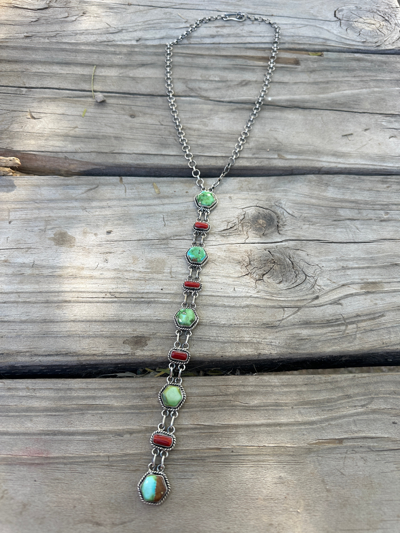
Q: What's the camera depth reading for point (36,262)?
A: 30.4 cm.
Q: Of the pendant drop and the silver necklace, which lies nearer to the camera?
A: Going with the pendant drop.
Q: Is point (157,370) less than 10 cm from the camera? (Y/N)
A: N
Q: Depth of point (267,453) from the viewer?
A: Looks like 26.1 cm.
